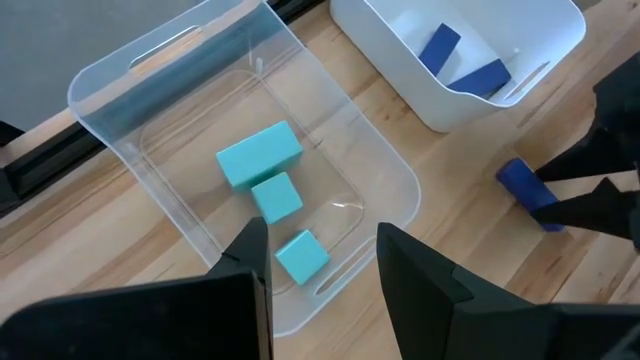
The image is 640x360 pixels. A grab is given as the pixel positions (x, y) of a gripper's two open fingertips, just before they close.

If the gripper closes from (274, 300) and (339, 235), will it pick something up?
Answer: Yes

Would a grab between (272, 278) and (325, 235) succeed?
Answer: Yes

